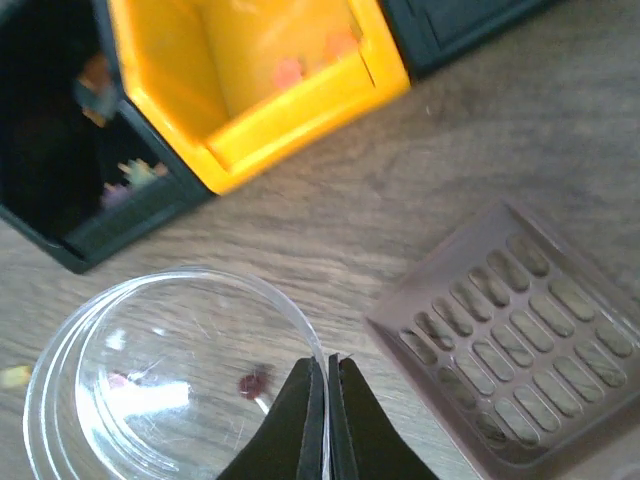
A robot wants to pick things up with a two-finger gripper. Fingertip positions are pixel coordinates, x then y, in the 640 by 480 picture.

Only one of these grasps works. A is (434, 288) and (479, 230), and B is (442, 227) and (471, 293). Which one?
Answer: B

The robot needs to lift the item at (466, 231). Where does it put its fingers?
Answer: [[441, 220], [476, 300]]

